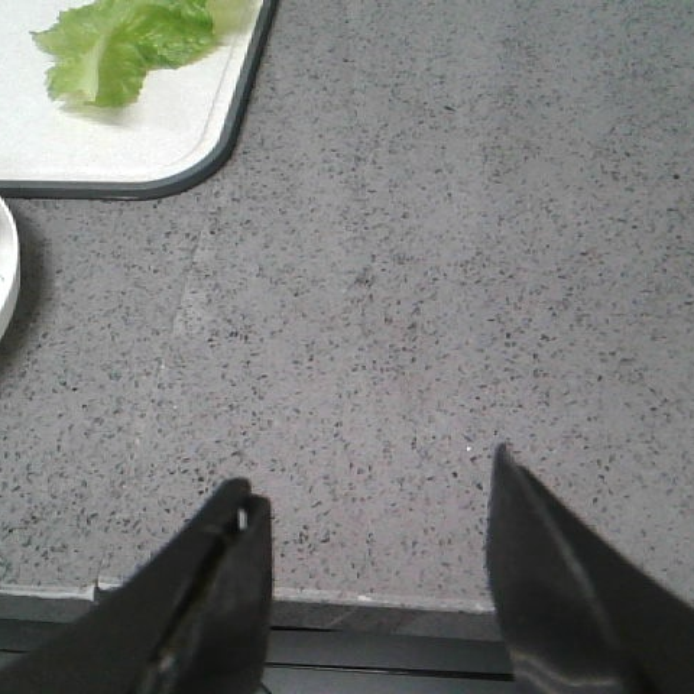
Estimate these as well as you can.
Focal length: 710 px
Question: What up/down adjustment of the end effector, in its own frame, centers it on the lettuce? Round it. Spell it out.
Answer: up: eight centimetres

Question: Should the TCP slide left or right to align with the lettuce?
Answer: left

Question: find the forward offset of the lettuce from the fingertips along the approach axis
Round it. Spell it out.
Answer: thirty-four centimetres

